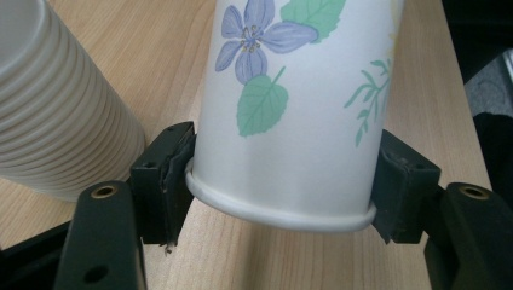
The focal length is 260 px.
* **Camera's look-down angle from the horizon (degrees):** 63°
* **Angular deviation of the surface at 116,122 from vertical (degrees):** 0°
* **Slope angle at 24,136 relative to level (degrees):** 89°
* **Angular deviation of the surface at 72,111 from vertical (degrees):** 0°
